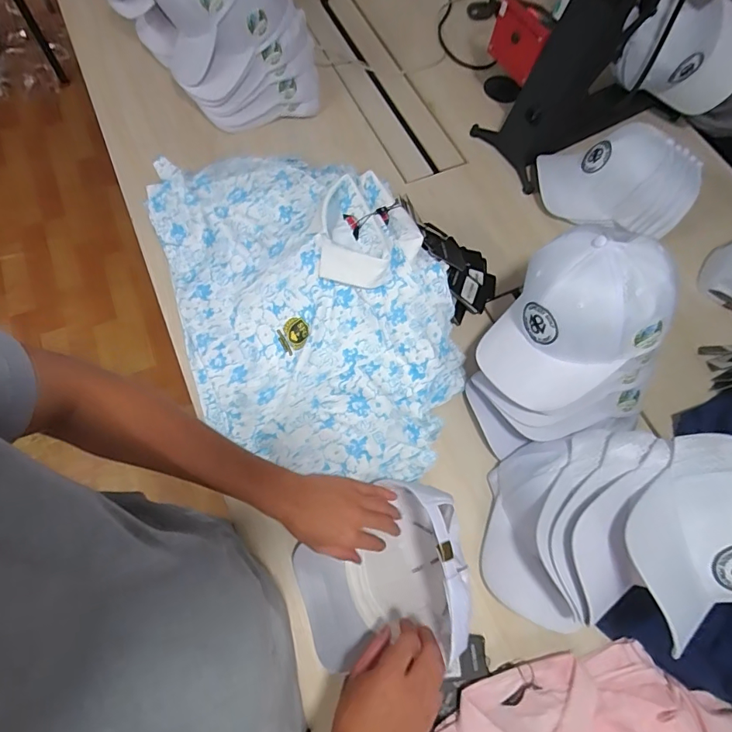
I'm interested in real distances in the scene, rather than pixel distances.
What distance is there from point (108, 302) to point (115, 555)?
1.446 m

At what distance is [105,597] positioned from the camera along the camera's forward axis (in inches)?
11.17

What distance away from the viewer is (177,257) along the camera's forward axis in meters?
0.736

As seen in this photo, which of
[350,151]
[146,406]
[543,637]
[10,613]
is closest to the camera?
[10,613]

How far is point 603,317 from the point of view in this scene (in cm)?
53.4

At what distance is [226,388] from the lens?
68.5cm

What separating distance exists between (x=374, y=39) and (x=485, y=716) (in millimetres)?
1265

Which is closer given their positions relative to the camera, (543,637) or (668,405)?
(543,637)

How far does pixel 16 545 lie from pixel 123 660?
0.310ft

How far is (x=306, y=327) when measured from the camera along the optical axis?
67.6cm

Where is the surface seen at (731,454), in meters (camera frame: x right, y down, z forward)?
(0.396, 0.095, 0.495)

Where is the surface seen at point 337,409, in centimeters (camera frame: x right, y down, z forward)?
(-3.9, 5.9, 63.0)

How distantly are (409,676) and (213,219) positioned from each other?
0.674 meters

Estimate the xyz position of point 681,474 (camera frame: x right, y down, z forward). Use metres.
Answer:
(0.348, 0.119, 0.504)

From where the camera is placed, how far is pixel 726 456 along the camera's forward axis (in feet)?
1.621

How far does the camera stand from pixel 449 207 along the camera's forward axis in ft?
3.049

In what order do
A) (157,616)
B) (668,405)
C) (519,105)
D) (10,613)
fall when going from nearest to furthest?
(10,613) < (157,616) < (668,405) < (519,105)

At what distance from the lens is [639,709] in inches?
22.92

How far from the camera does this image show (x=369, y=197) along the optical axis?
0.674 m

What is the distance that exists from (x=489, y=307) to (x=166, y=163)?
0.589m

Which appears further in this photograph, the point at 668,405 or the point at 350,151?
the point at 350,151

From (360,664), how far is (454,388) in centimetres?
39.7
